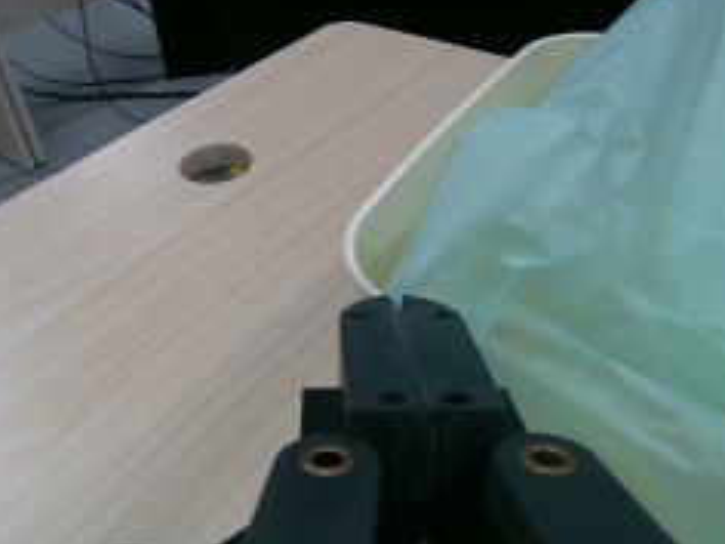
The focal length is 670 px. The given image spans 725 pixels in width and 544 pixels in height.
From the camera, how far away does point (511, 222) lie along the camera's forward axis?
153 mm

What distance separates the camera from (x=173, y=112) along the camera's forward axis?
51.1 centimetres

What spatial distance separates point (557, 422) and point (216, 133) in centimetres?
39.2

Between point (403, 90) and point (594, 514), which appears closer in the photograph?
point (594, 514)

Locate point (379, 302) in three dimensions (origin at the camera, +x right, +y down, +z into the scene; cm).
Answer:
(0.3, 0.6, 12.3)

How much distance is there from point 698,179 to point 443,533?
133 mm

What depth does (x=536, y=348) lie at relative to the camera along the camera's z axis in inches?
5.96

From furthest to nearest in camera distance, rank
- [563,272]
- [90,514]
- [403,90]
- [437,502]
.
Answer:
[403,90], [90,514], [563,272], [437,502]

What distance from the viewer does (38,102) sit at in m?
1.92

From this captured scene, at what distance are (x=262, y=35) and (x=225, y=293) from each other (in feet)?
4.30

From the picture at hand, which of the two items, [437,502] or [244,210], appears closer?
[437,502]

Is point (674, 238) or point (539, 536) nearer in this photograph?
point (539, 536)

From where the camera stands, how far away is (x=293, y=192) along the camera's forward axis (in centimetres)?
42.5

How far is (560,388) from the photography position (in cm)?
14.6

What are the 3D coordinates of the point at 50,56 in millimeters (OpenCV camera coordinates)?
(-965, -665, 2056)

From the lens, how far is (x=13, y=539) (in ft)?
0.82

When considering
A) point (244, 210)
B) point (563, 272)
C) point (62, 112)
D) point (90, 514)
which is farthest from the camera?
point (62, 112)

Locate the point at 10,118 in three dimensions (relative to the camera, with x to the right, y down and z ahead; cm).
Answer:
(-84.8, -37.0, 159.0)

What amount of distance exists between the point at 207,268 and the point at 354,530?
0.32 meters

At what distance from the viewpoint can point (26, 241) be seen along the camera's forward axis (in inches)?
15.52

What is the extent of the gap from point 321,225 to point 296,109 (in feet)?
0.49

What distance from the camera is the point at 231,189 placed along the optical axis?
429 millimetres
